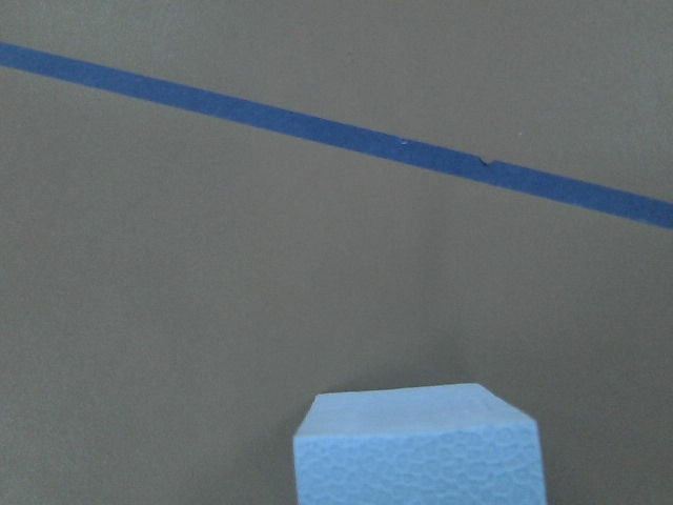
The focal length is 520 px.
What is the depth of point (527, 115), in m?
0.202
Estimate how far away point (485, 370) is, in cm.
19.2
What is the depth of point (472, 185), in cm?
19.9
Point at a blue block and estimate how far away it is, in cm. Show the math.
Location: (437, 444)
Edges: (293, 444), (538, 444)
Size in the image = 538 - 293 = 245 px
Real size: about 6.2 cm
Distance from the camera = focal length * real size / size in the image = 520 * 6.2 / 245 = 13.2 cm
